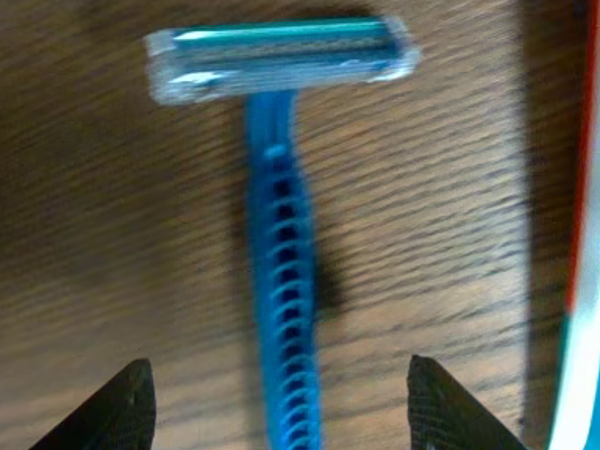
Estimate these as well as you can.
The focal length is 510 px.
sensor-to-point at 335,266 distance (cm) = 11.2
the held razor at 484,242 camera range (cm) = can't see any held razor
